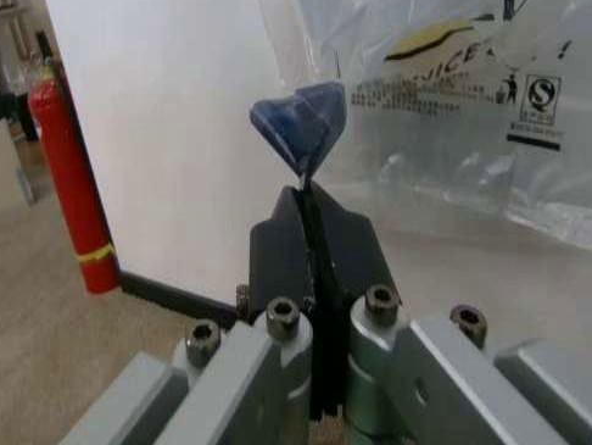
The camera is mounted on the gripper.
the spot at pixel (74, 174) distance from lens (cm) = 97
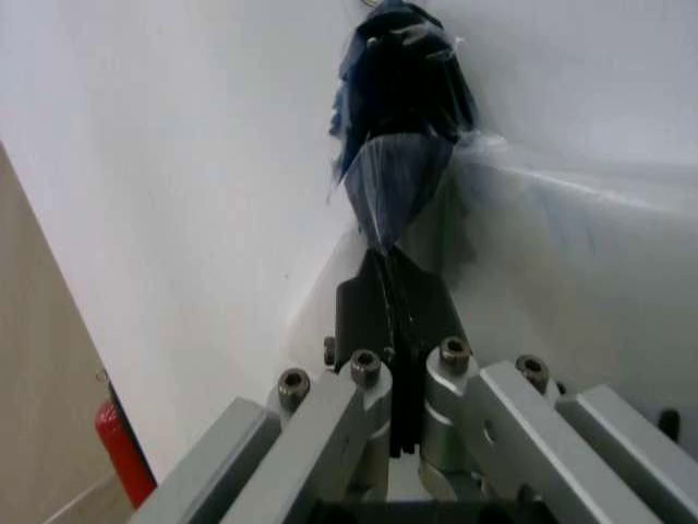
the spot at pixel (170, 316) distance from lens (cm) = 42
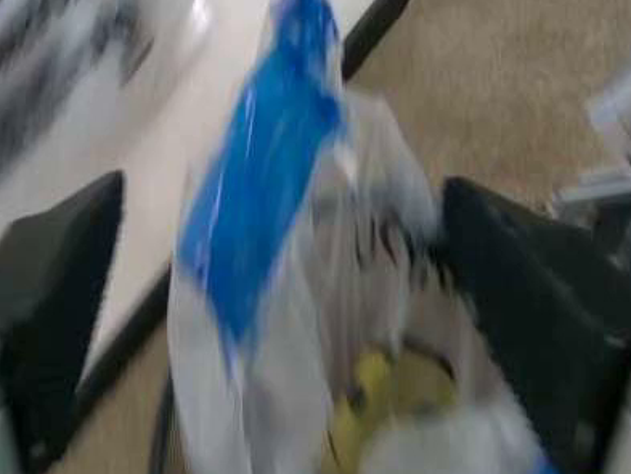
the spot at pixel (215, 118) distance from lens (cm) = 53
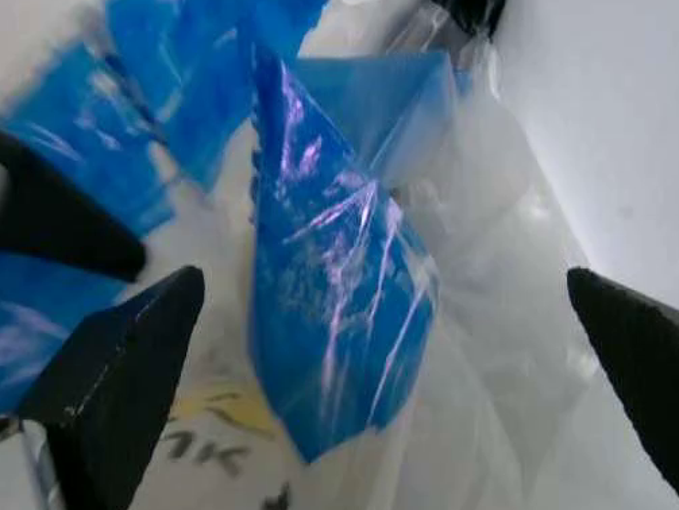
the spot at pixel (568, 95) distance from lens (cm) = 24
